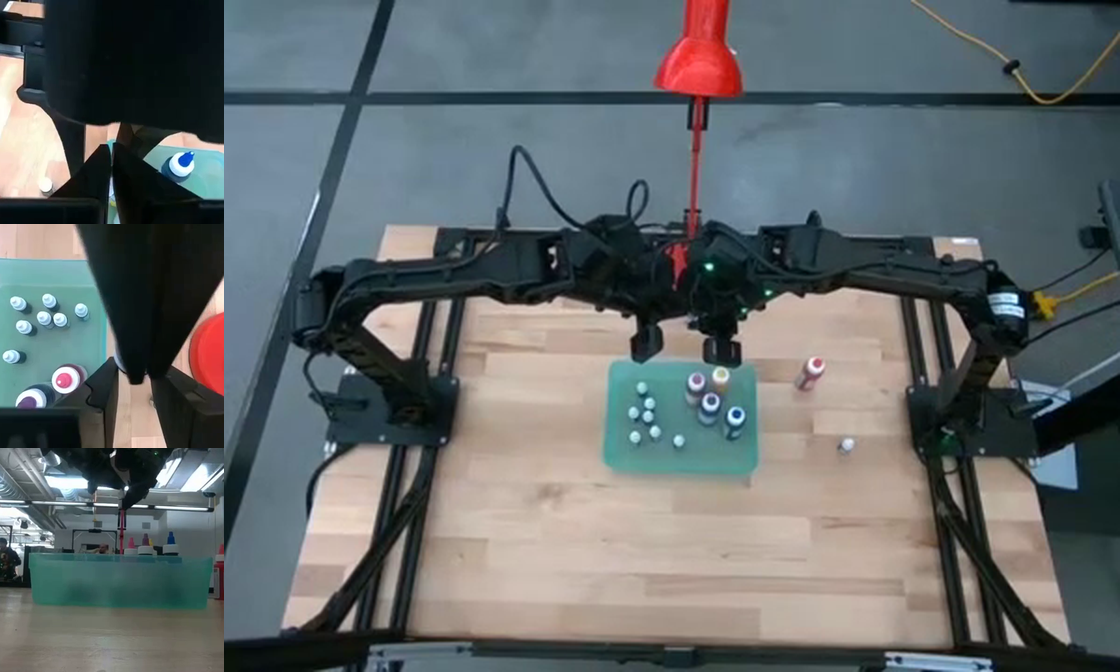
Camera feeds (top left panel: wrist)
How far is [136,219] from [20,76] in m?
0.469

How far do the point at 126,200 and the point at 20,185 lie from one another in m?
0.307

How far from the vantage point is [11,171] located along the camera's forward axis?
13.51 inches

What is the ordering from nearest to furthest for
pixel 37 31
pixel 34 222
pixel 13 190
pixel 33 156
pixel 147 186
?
1. pixel 34 222
2. pixel 147 186
3. pixel 37 31
4. pixel 13 190
5. pixel 33 156

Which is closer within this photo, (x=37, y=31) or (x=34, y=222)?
(x=34, y=222)

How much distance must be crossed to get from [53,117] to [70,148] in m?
0.023

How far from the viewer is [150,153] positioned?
0.396 m

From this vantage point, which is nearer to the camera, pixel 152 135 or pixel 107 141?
pixel 152 135

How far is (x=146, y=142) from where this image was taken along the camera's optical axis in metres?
0.121

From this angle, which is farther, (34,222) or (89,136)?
(89,136)

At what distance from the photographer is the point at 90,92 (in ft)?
0.133

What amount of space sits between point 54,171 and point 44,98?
0.931 ft

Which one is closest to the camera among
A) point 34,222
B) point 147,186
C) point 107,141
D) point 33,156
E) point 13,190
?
point 34,222

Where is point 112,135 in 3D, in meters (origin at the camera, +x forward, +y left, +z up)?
(0.411, -0.001, -0.044)

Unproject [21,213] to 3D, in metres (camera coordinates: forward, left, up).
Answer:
(0.033, 0.014, -0.016)

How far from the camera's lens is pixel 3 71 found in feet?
1.552

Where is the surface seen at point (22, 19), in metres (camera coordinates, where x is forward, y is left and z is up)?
(0.111, 0.047, 0.048)

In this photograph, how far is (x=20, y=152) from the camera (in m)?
0.365

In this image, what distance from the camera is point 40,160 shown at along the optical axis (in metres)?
0.362

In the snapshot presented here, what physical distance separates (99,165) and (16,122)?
367mm

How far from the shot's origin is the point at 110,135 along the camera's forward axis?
0.410 m

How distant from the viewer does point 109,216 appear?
0.324 metres

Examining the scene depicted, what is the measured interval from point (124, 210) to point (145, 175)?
0.019 meters
